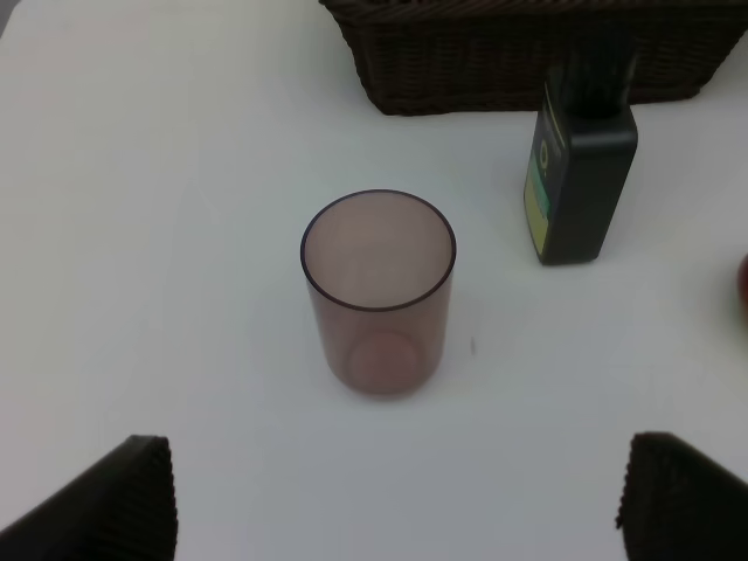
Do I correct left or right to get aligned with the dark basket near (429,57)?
right

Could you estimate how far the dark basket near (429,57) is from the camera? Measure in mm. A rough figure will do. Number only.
472

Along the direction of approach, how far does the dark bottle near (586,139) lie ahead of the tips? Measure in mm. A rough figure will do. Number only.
253

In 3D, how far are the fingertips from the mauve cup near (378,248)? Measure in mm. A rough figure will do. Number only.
244

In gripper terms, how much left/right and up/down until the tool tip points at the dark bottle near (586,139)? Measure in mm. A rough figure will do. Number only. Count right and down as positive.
(+101, -3)

